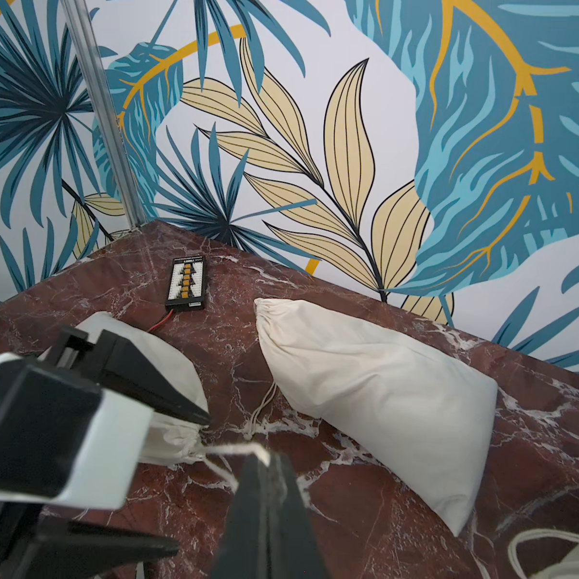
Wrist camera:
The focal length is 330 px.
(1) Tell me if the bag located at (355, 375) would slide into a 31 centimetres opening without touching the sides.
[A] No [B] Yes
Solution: B
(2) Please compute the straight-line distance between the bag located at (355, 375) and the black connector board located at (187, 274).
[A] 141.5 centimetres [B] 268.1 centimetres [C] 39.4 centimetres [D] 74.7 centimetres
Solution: C
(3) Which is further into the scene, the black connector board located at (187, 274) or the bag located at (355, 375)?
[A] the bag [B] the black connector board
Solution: B
